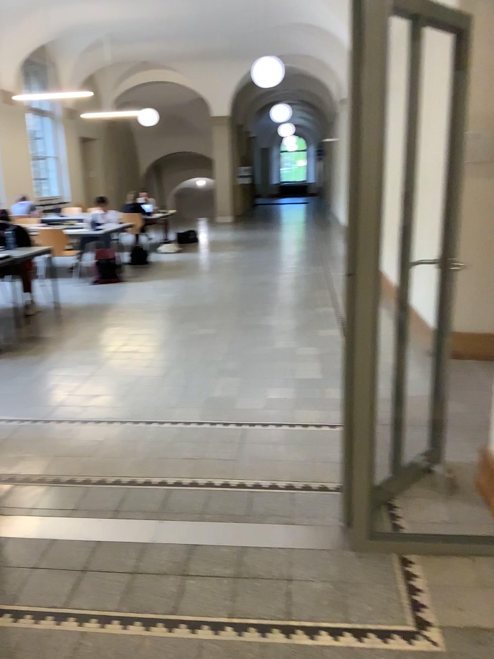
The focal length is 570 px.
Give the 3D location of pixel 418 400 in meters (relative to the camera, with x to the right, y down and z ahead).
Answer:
(0.80, 0.33, 2.68)

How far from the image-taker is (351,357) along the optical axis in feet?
7.12

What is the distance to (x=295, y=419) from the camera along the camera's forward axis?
353cm

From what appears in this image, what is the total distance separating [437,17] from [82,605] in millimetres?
2368

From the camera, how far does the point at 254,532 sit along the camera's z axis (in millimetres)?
2437

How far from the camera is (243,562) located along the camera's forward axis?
89.1 inches

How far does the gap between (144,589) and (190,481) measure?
0.77 metres

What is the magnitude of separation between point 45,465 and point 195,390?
127cm

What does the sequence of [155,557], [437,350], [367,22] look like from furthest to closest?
1. [155,557]
2. [437,350]
3. [367,22]

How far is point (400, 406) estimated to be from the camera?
2346 mm

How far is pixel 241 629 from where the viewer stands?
1.93m

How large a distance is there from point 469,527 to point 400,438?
43cm

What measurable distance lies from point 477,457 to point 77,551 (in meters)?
1.68

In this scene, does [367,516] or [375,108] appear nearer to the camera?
[375,108]

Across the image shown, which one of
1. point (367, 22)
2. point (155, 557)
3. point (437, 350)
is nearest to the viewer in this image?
point (367, 22)

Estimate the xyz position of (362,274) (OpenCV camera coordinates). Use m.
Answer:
(0.42, -0.20, 2.06)

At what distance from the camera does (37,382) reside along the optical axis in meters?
4.30

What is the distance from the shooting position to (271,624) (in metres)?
1.94

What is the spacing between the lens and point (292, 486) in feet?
9.10

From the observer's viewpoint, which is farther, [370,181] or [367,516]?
[367,516]

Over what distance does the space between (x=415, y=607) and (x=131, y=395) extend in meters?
2.48

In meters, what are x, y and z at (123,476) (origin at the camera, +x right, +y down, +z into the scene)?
(-0.63, 0.74, 2.92)
